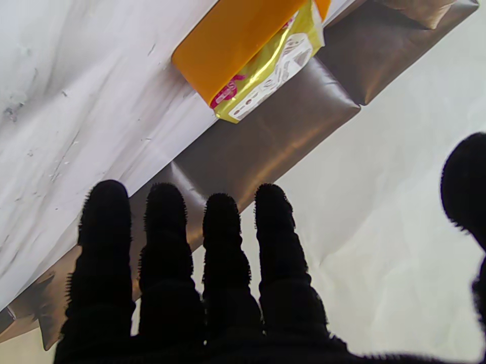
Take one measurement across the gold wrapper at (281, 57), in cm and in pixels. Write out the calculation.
True size ≈ 13.4 cm
Edges: (223, 119), (320, 17)
Apparent size = √((320 − 223)² + (119 − 17)²) = 141 px
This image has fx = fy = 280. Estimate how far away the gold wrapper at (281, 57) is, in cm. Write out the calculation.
Distance from the camera = focal length × true size / apparent size = 280 × 13.4 / 141 = 26.6 cm
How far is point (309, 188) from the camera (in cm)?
58.8
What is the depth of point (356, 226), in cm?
57.6
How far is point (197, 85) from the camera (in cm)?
27.1
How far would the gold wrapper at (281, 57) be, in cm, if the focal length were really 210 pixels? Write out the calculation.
Distance from the camera = focal length × true size / apparent size = 210 × 13.4 / 141 = 20.0 cm
